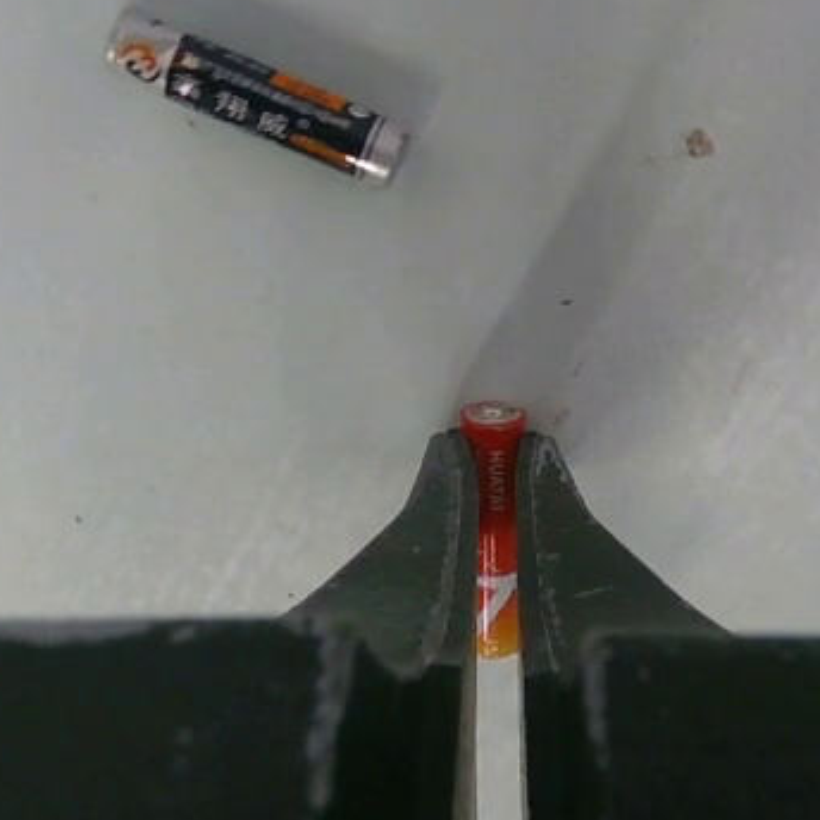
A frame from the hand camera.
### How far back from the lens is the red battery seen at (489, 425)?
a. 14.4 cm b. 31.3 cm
a

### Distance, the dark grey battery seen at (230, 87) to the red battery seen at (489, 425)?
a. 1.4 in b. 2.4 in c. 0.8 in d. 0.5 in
b

